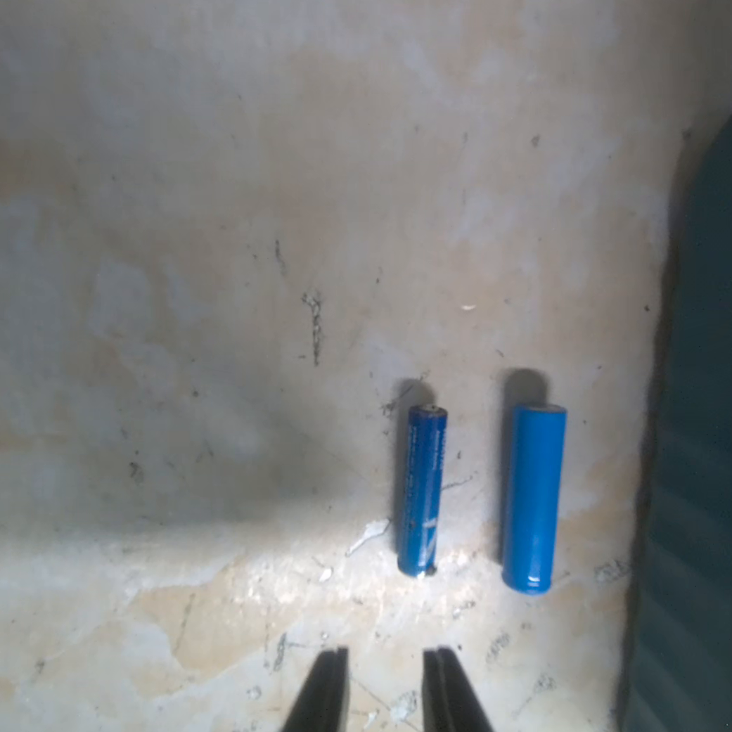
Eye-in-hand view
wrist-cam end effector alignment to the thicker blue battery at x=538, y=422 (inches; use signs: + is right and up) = [1.4, 1.1]
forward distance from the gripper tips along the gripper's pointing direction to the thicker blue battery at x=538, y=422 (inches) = 1.7
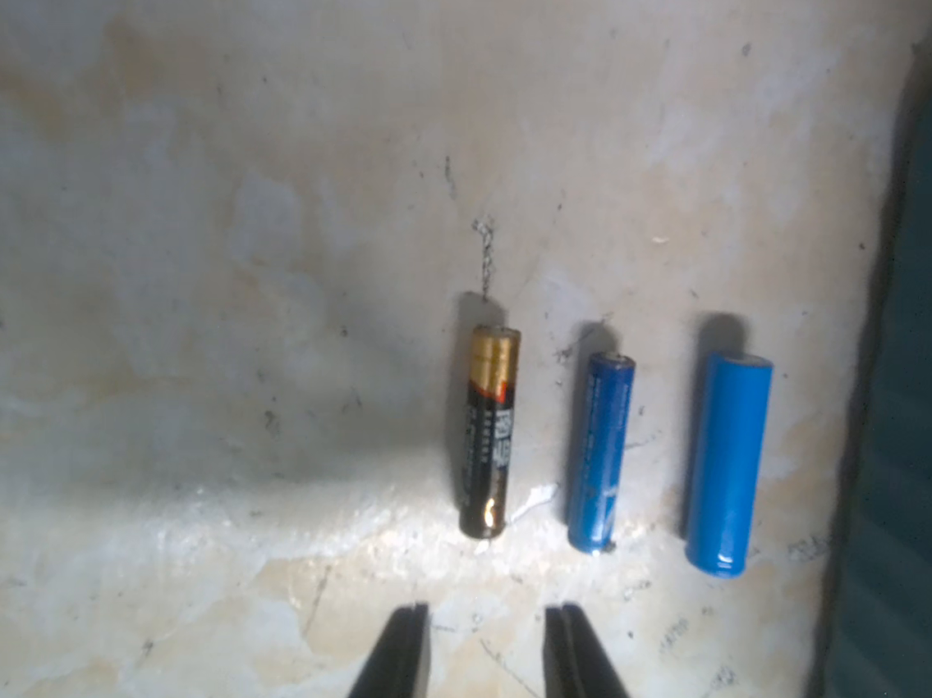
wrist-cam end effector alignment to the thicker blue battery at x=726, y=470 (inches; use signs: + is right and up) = [2.0, 0.1]
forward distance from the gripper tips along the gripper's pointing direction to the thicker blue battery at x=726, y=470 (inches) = 1.4
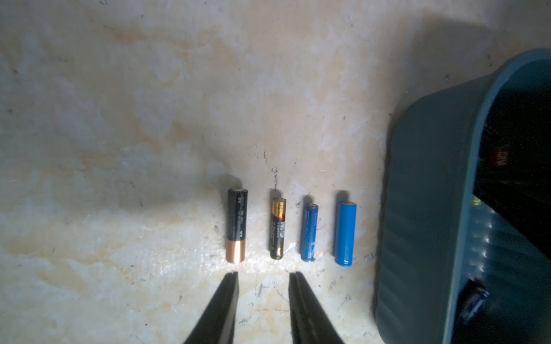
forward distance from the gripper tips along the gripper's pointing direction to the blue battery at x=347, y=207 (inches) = 2.4
